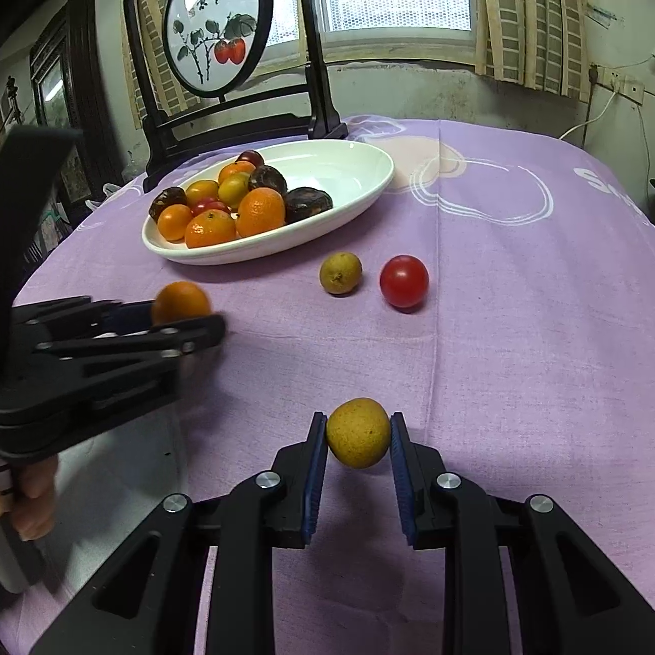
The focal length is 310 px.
Query: If a depth cutoff kept only the closer of the orange at x=260, y=210 and the small speckled yellow fruit at x=358, y=428, would the orange at x=260, y=210 be kept?
(1) yes
(2) no
Result: 2
Query: Someone ordered these by distance from the lens, farthest first: the red tomato at x=403, y=278, then the small speckled yellow fruit at x=358, y=428. Is that correct or wrong?
(1) correct
(2) wrong
Result: 1
Query: If a horizontal line swept up the image from its bottom edge, which would it touch first, the small greenish-brown fruit at x=341, y=269 or the small speckled yellow fruit at x=358, y=428?
(1) the small speckled yellow fruit
(2) the small greenish-brown fruit
Result: 1
Query: Is the orange at x=260, y=210 the wrong answer to 'which is more to the left in this image, the orange at x=260, y=210 or the red tomato at x=403, y=278?'
(1) yes
(2) no
Result: 2
